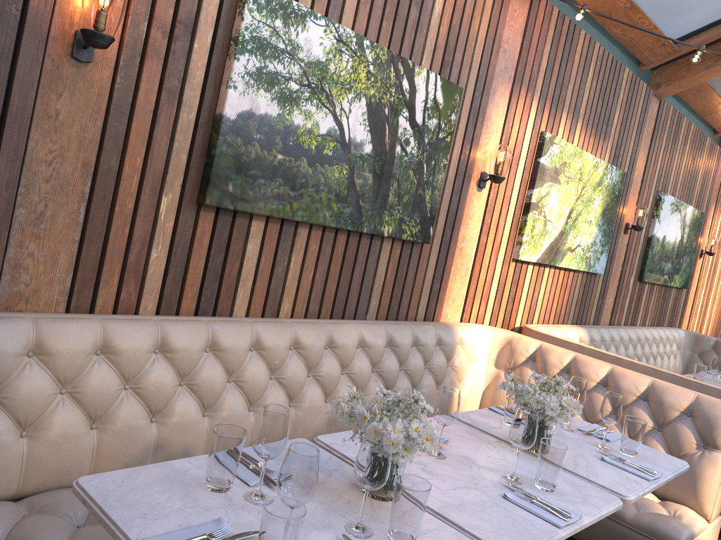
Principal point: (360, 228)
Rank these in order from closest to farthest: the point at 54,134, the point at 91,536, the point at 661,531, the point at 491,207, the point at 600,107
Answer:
the point at 91,536
the point at 54,134
the point at 661,531
the point at 491,207
the point at 600,107

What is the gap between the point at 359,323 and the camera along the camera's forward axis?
344 cm

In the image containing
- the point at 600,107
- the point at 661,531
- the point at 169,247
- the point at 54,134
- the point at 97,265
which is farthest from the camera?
the point at 600,107

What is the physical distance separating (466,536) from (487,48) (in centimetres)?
316

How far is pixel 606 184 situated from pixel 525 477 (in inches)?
158

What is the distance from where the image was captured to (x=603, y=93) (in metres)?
5.38

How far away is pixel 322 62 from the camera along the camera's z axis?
9.93 ft

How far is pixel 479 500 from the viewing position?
1912mm

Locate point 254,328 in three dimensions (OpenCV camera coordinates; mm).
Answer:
(-490, 463, 2881)

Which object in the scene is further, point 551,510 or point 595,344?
point 595,344

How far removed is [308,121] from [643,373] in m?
2.82

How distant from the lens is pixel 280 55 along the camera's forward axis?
2843mm

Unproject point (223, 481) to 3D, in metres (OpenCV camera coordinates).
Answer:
(-0.35, 0.66, 1.61)

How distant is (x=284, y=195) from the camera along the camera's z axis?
3.00 m

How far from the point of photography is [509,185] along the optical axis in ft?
14.9

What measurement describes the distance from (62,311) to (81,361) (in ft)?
0.90

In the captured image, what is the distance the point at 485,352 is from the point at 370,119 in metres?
1.88

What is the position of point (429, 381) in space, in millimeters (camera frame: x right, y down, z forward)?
(418, 926, 3754)

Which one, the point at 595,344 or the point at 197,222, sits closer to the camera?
the point at 197,222

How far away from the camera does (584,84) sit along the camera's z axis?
16.8 ft

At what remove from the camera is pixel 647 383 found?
3636mm

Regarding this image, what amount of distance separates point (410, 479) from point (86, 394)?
129cm

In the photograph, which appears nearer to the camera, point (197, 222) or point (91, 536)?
point (91, 536)
